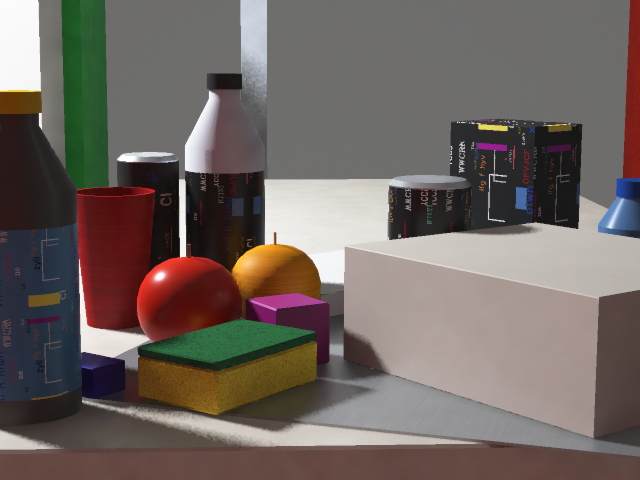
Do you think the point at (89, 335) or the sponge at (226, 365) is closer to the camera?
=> the sponge at (226, 365)
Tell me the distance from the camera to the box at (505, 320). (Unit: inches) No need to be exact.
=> 32 in from the camera.
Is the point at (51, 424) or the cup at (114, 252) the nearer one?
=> It looks like the point at (51, 424) is nearer.
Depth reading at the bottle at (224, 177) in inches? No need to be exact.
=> The camera is 42 in from the bottle at (224, 177).
